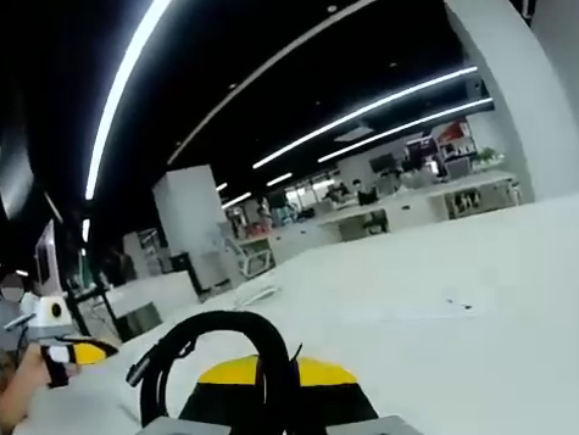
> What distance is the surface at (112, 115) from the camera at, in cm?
206.6
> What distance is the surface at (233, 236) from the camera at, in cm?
368.3
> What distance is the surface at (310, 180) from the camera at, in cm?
508.3
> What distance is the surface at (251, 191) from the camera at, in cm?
517.6
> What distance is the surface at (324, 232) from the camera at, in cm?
272.6
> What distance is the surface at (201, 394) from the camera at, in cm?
6.8
